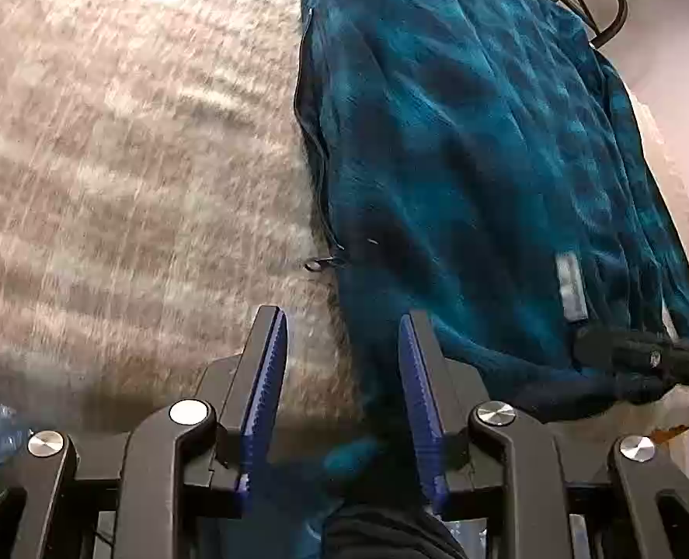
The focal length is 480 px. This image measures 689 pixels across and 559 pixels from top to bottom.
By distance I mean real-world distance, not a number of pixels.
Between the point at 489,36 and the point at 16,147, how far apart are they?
0.402 m

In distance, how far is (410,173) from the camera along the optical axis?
0.228 metres

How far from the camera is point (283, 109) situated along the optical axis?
0.795ft

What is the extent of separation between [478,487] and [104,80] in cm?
21.9

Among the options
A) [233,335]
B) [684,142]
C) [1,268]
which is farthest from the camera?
[684,142]

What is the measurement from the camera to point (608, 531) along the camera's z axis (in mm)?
65

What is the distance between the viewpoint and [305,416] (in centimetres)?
20.0

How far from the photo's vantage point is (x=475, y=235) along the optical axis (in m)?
0.246

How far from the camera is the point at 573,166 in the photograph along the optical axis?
0.387 meters

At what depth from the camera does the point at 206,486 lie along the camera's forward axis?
0.069 metres

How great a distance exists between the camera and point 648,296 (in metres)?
0.388

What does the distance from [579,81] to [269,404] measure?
1.786 feet

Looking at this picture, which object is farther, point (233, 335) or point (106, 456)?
point (233, 335)

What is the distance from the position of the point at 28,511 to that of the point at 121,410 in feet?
0.361

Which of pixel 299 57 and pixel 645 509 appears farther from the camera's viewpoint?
pixel 299 57

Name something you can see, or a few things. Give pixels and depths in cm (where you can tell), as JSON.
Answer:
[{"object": "teal checked fleece garment", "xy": [464, 115]}, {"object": "bed", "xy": [29, 84], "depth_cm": 16.9}]

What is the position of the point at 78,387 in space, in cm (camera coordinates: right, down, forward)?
(-9.5, 4.2, 15.2)

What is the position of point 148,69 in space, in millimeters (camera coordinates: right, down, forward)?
(-97, -101, 205)
